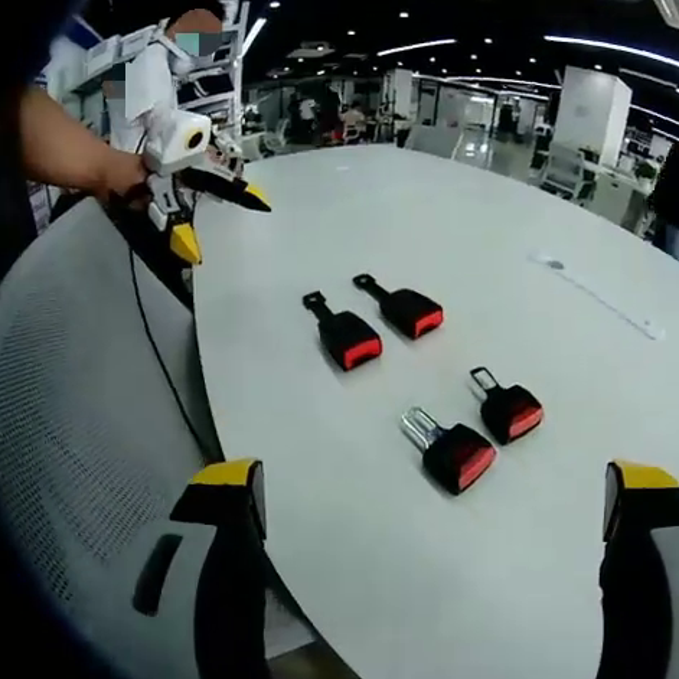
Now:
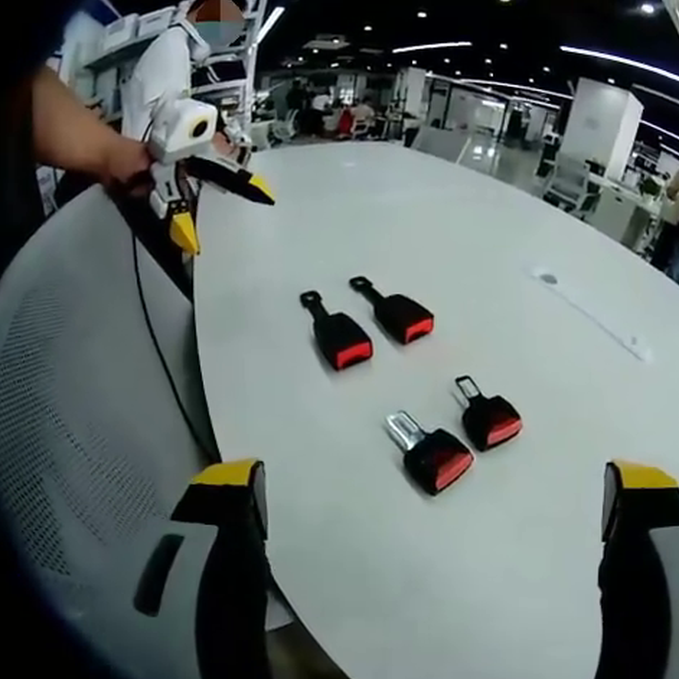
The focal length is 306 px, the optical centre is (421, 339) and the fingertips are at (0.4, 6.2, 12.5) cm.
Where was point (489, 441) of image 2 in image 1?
[511, 434]
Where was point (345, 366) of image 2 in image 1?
[354, 366]
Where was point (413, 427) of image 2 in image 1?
[429, 424]
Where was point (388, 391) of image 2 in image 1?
[400, 388]
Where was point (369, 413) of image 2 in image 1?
[382, 412]
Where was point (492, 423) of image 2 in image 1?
[512, 414]
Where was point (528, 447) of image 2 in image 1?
[551, 437]
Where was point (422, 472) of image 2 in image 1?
[443, 471]
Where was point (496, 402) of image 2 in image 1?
[515, 392]
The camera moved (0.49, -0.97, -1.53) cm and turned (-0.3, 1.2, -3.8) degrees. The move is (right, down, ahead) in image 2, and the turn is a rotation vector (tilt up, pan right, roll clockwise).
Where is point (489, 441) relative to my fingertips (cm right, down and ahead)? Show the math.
In image 1: (511, 434)
Lens distortion: small
Without the rotation = (511, 434) rotated by (0.3, -1.2, 3.8) degrees = (498, 437)
Disparity in x = 498 - 489 = 9 px, too small to triangulate
Estimated depth: about 29.2 cm
Right of the camera: about 6.8 cm
Down from the camera: about 10.3 cm
Offset = (right, down, depth) - fingertips = (6.8, 10.3, 29.2) - (0.4, 6.2, 12.5) = (6.4, 4.1, 16.7) cm
If I closed now, would that point be between the fingertips? no
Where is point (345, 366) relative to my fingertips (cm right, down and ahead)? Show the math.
In image 1: (354, 366)
Lens distortion: small
Without the rotation = (354, 366) rotated by (0.3, -1.2, 3.8) degrees = (346, 360)
Disparity in y = 360 - 366 = -6 px, too small to triangulate
Estimated depth: about 34.8 cm
Right of the camera: about -8.9 cm
Down from the camera: about 3.2 cm
Offset = (right, down, depth) - fingertips = (-8.9, 3.2, 34.8) - (0.4, 6.2, 12.5) = (-9.3, -3.0, 22.3) cm
If I closed now, would that point be between the fingertips? no
